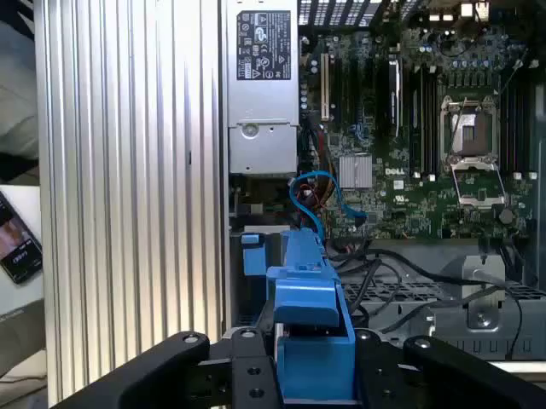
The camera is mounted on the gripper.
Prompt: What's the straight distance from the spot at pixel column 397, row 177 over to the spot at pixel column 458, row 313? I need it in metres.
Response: Close to 0.184m.

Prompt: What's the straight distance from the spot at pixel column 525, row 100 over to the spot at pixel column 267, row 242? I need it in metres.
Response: Close to 0.406m.

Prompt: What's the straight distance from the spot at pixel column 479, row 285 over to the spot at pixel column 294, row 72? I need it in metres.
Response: Close to 0.306m.

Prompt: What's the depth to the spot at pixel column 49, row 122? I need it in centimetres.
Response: That's 48.1cm.

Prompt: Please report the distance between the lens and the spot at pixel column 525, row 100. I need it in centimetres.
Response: Roughly 44.9cm.

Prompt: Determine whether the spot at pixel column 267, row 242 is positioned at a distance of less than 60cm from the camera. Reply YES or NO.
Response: YES.

